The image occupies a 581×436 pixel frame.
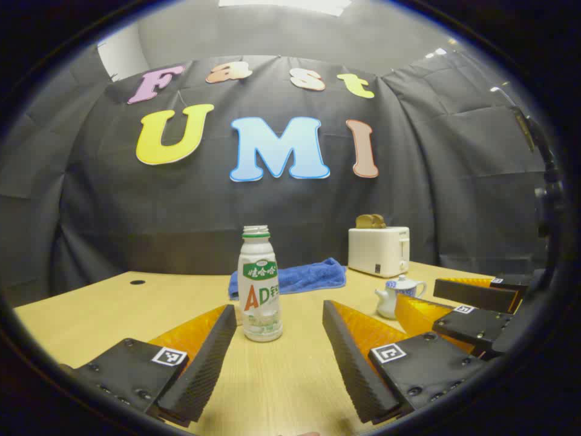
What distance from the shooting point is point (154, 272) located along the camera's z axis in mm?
605

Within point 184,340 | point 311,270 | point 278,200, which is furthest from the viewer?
point 278,200

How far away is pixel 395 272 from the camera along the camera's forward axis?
0.520 meters

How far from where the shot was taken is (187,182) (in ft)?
2.110

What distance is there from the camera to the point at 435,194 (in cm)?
78.0

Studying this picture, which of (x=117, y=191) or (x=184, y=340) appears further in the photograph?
(x=117, y=191)

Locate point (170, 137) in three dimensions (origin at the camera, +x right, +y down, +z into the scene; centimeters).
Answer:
(-49.9, -39.2, 63.8)

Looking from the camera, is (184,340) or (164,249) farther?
(164,249)

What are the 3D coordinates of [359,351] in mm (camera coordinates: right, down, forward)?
(37, 77, 72)

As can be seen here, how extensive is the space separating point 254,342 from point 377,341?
0.248 m

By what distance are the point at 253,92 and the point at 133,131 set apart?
2.033 feet

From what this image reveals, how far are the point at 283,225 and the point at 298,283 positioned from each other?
24.8cm

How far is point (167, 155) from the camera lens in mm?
632

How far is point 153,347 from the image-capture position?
5.6 centimetres

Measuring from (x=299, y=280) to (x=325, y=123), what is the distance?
70.8 cm

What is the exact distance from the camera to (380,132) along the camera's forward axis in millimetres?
786

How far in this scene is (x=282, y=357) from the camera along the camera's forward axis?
0.677ft
